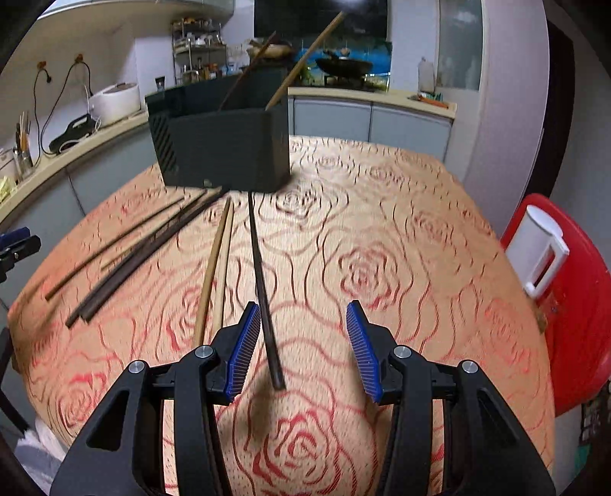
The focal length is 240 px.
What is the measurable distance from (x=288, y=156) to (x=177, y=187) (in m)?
0.19

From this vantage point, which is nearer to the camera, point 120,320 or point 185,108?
point 120,320

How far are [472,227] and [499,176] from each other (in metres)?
0.70

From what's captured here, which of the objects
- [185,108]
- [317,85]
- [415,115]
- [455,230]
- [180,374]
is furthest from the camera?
[317,85]

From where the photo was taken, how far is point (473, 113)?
1.918ft

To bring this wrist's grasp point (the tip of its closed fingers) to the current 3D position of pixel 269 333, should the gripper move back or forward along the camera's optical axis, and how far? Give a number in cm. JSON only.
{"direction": "forward", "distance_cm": 2.6}

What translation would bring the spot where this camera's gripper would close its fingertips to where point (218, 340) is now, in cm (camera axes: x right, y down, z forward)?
(-3.6, 0.0, -4.3)

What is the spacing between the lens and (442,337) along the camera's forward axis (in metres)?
0.15

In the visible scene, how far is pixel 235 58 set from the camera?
4.080 feet

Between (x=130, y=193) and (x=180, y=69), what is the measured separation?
4.412 ft

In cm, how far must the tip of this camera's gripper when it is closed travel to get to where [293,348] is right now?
3.6

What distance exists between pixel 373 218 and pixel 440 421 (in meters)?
0.22

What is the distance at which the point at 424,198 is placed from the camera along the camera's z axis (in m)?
0.31

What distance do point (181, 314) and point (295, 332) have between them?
9.2 cm

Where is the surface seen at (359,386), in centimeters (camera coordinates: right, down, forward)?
(3.5, 8.5, 12.7)

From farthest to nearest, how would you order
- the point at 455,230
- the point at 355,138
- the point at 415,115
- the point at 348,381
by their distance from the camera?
1. the point at 355,138
2. the point at 415,115
3. the point at 455,230
4. the point at 348,381

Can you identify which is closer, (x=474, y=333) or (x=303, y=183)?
(x=474, y=333)

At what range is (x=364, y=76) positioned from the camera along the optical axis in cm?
101.9

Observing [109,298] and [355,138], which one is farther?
[355,138]

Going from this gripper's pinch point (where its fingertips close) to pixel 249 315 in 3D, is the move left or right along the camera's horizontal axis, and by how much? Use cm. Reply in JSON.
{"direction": "left", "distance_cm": 2.7}

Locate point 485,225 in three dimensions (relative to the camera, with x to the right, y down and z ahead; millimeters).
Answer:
(263, -36, 264)

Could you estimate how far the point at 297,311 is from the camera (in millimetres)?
171

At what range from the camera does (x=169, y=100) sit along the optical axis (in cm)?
24.3

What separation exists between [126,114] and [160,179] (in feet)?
2.99

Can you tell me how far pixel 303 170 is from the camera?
365mm

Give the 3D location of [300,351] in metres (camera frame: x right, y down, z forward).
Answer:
(-0.002, 0.067, 0.146)

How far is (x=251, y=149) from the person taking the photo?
26.4cm
